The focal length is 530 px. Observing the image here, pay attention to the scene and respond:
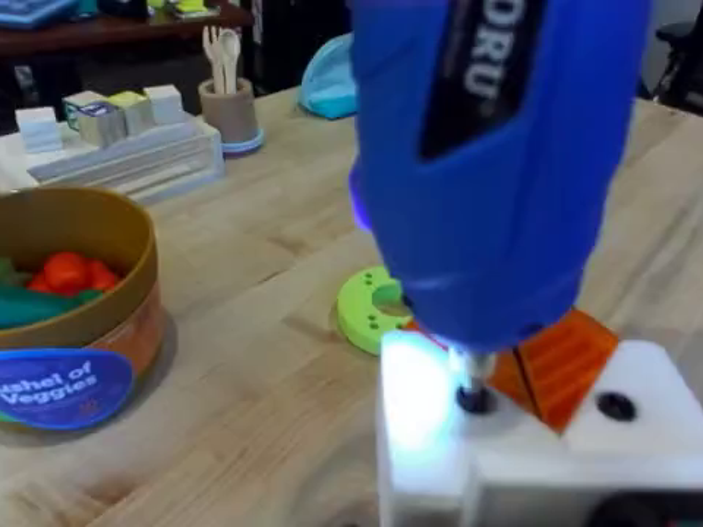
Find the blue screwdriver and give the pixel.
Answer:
[500,161]

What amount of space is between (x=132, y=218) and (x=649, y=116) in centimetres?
77.1

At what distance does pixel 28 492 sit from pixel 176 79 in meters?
3.219

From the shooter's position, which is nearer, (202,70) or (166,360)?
(166,360)

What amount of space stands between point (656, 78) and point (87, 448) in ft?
7.049

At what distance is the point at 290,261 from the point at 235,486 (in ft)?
0.687

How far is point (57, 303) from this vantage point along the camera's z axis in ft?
0.906

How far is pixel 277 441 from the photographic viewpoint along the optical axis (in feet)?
1.056

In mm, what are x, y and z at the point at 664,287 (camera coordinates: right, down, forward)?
(276, 21, 468)

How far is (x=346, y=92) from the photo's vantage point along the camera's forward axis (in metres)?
0.701

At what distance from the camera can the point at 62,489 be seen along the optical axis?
0.951 ft

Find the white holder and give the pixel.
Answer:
(535,438)

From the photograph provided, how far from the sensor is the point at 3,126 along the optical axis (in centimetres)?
242.9

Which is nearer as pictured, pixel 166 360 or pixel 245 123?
pixel 166 360

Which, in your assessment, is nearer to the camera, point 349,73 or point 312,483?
point 312,483

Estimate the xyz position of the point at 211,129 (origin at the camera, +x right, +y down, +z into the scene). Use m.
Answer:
(-0.142, -0.137, 0.547)

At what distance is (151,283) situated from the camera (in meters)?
0.310

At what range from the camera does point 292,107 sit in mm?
735

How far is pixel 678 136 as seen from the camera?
74.8cm
